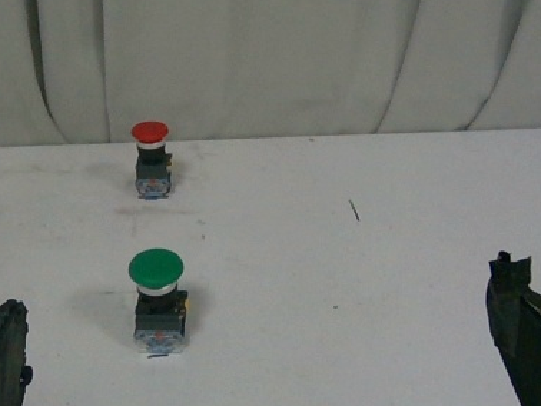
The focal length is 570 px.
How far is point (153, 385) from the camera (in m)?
0.406
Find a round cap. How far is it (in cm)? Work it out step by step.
Pixel: (156, 268)
Opposite edges: (129, 272), (182, 272)
Size in pixels = 182 - 129 = 53 px
Actual size: about 3.7 cm
Depth = focal length * actual size / size in pixels = 570 * 3.7 / 53 = 39.8 cm
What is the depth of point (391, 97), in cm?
69.4
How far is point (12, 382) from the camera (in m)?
0.094
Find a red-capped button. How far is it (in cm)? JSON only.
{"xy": [148, 132], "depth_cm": 58.4}
